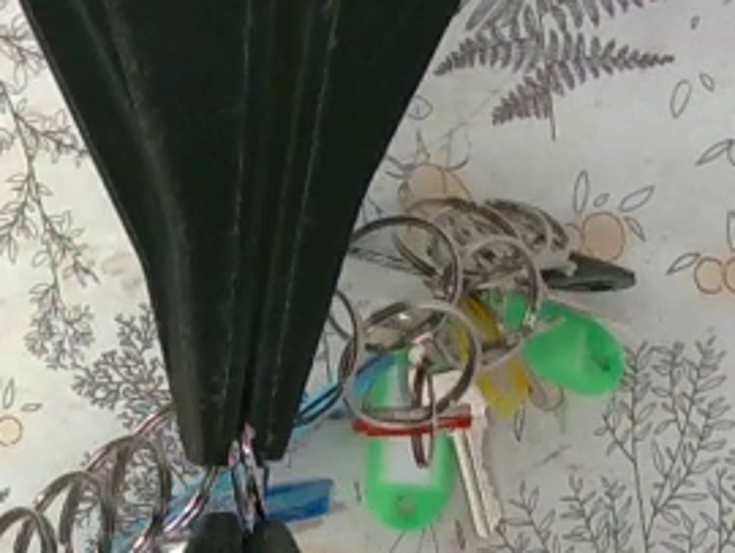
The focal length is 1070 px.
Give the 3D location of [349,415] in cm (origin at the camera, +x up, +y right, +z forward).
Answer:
(-3.6, -0.5, 27.1)

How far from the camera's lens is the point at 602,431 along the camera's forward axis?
27.8cm

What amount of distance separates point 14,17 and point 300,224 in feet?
0.632

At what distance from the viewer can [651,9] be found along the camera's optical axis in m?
0.293

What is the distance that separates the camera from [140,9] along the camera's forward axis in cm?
9.8

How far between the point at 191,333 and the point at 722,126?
205mm

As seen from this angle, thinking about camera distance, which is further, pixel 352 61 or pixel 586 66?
pixel 586 66

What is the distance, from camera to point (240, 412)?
13.4 centimetres

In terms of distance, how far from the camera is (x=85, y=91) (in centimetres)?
14.2

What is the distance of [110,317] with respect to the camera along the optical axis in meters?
0.271

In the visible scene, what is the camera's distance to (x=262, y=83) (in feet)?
0.357

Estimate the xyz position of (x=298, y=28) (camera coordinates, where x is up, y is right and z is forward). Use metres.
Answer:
(0.023, -0.007, 0.106)

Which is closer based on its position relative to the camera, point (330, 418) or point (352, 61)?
point (352, 61)

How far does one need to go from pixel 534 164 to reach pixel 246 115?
0.185 m

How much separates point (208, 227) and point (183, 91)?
16 mm

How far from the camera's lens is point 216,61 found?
0.340ft

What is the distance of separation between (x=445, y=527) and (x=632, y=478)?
50 millimetres

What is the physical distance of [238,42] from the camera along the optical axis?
0.103m

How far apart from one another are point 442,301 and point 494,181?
0.035 metres

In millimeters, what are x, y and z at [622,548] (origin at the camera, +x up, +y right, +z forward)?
(-70, 65, 274)

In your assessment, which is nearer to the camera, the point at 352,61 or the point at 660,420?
the point at 352,61
